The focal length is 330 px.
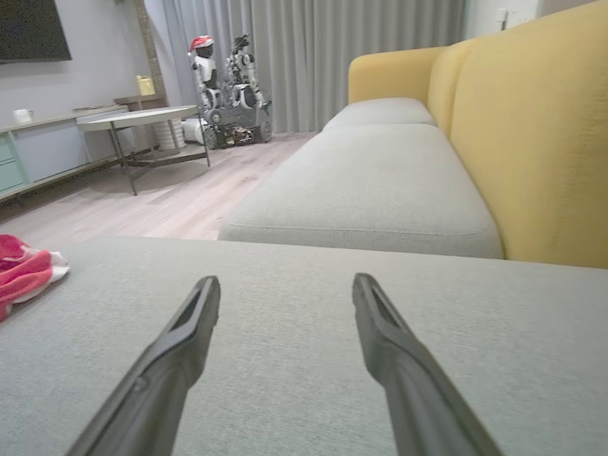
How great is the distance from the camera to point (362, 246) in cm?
61.5

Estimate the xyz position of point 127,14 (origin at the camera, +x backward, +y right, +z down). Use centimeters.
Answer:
(-318.8, -169.8, -205.7)

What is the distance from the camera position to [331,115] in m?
3.765

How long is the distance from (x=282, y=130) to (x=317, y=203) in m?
3.429

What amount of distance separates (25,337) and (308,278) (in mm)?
323

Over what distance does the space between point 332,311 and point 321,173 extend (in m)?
0.562

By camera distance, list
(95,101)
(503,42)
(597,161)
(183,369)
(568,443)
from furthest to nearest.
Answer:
(95,101) > (503,42) > (597,161) > (568,443) > (183,369)

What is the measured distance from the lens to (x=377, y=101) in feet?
8.201

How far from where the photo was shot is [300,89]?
3732 mm

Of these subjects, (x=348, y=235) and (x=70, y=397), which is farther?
(x=348, y=235)

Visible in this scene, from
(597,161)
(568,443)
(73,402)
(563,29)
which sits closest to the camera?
(568,443)

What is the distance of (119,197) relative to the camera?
2.109 m

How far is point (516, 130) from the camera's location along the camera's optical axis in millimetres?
642

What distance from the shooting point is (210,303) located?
0.317ft

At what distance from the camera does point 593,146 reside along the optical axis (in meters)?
0.445

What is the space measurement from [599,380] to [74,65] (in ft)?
11.431

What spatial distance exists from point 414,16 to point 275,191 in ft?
10.740

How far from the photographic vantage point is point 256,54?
3691 mm

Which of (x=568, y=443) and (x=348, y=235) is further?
(x=348, y=235)

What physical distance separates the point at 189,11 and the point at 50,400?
14.360ft

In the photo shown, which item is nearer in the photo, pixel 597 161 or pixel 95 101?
pixel 597 161

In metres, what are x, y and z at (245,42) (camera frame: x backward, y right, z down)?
(-3.345, -0.580, -1.809)

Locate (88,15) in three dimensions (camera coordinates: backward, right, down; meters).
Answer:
(-2.750, -1.811, -1.793)
